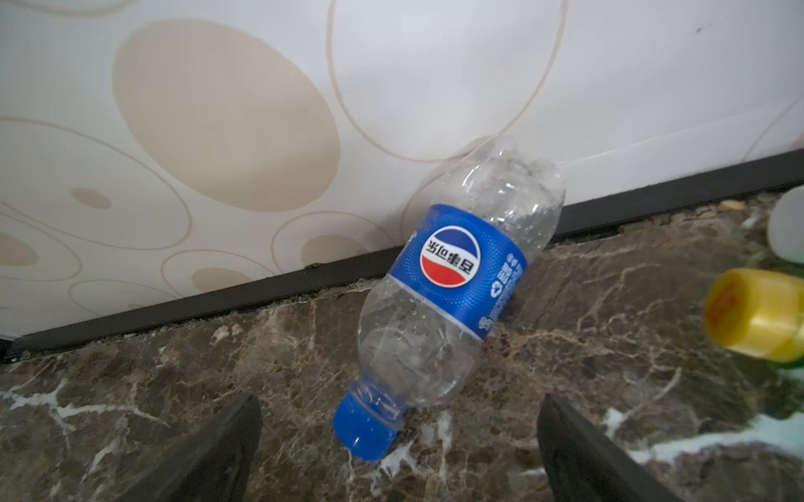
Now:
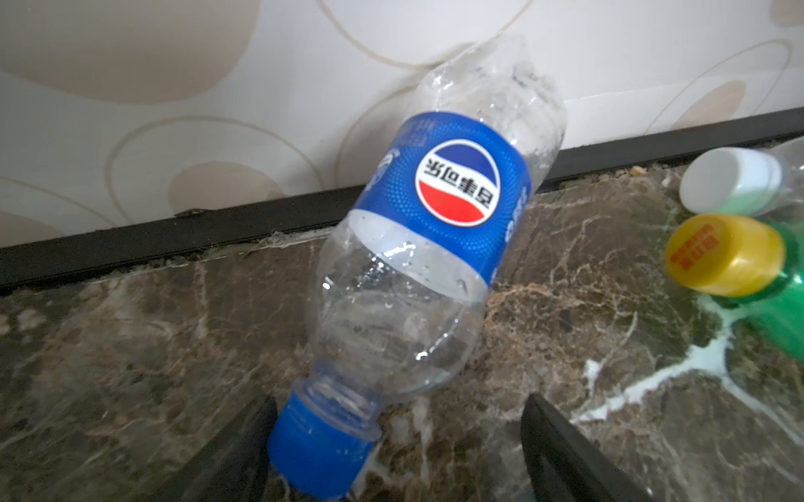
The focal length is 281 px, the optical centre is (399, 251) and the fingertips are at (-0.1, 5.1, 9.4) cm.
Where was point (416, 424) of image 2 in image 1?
[439, 433]
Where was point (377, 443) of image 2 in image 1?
[406, 437]
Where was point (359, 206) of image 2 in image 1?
[390, 271]
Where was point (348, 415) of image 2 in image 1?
[382, 409]
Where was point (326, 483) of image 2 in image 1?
[364, 450]
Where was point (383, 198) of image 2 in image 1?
[401, 267]
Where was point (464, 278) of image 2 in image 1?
[446, 323]
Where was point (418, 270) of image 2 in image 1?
[418, 316]
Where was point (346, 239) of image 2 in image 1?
[380, 293]
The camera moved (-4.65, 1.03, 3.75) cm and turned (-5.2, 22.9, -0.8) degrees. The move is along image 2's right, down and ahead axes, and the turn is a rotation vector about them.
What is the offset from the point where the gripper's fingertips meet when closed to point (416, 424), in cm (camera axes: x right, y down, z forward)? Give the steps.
In image 1: (439, 433)
Lens distortion: small
Corrected for the turn = (439, 433) rotated by (5.2, -22.9, 0.8) degrees = (323, 402)
Disparity in x = 323 - 416 = -93 px
Pixels from centre = 323 - 399 = -76 px
Depth = (focal length * move right - pixels from centre * move ahead) / disparity = (281 * (-4.65) - (-76) * 3.75) / (-93) = (-1306.65 - (-285)) / (-93) = -1021.65 / (-93) = 11.0 cm
Right of the camera: about 0.7 cm
Down from the camera: about 6.3 cm
Offset = (right, down, depth) - fingertips = (0.7, 6.3, 11.0) - (-0.1, 5.1, 9.4) = (0.8, 1.2, 1.6) cm
Would the fingertips close on that exact spot? no
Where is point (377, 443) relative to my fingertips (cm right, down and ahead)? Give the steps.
In image 1: (406, 437)
Lens distortion: small
Corrected for the turn = (406, 437) rotated by (5.2, -22.9, 0.8) degrees = (289, 413)
Disparity in x = 289 - 377 = -88 px
Pixels from centre = 289 - 399 = -110 px
Depth = (focal length * move right - pixels from centre * move ahead) / disparity = (281 * (-4.65) - (-110) * 3.75) / (-88) = (-1306.65 - (-412.5)) / (-88) = -894.15 / (-88) = 10.2 cm
Right of the camera: about -0.8 cm
Down from the camera: about 6.5 cm
Offset = (right, down, depth) - fingertips = (-0.8, 6.5, 10.2) - (-0.1, 5.1, 9.4) = (-0.7, 1.4, 0.8) cm
Would the fingertips close on that exact spot? maybe
